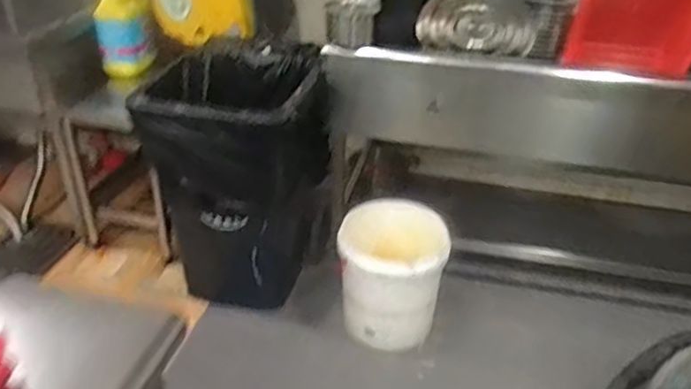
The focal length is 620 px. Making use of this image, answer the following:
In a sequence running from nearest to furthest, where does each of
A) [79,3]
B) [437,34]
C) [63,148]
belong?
1. [437,34]
2. [63,148]
3. [79,3]

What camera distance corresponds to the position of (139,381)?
74.3 cm

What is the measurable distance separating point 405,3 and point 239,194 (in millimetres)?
684

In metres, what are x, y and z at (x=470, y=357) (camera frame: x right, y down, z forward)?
(0.353, 0.460, 1.751)

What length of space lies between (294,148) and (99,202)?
3.119ft

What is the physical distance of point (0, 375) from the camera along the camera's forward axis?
2.305 feet

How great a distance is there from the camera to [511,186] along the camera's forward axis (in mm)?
2572

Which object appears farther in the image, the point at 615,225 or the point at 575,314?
the point at 615,225

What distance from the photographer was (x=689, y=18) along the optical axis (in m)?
1.498

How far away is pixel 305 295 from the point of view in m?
1.968

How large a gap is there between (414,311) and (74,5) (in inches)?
67.41

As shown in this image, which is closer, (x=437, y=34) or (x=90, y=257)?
(x=437, y=34)

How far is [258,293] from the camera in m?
1.898

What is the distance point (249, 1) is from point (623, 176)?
1.549 meters

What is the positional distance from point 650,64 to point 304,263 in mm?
1171

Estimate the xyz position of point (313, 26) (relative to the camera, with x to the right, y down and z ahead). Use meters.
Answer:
(-0.126, -0.652, 2.396)

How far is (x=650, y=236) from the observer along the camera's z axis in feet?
7.960

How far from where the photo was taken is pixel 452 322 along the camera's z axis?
1.823 meters

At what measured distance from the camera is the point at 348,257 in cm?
170.3

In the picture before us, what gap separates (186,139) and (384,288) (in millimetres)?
659

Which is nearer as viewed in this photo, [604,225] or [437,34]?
[437,34]

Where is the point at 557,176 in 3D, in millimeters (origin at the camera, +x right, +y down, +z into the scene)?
(855, -73, 2497)

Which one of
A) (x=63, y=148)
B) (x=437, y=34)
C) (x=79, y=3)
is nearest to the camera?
(x=437, y=34)
